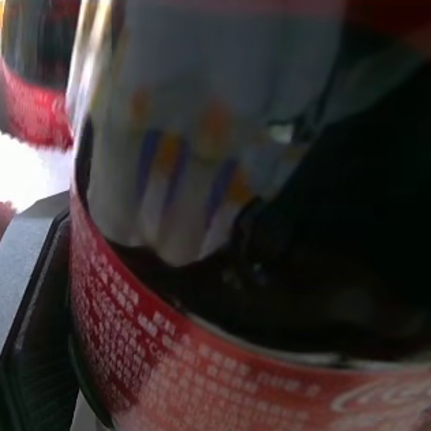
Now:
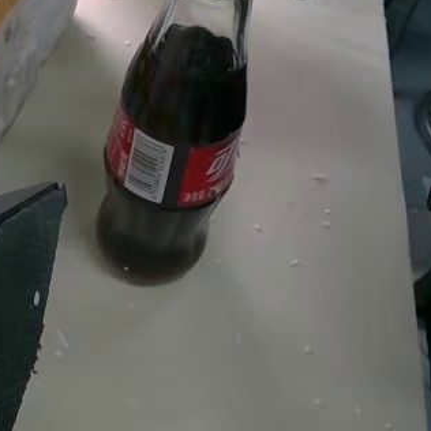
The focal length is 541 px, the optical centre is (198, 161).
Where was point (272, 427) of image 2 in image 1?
out of view
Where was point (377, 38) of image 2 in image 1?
out of view
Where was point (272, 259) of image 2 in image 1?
out of view
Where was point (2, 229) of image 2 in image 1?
on the gripper
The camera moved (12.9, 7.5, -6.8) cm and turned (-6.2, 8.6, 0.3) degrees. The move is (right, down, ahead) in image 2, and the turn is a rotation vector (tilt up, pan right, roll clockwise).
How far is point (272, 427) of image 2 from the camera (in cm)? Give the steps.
In image 1: out of view, so can't triangulate
Estimated depth ≈ 23.3 cm
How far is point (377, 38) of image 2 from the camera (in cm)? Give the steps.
In image 1: out of view, so can't triangulate
Estimated depth ≈ 44.2 cm
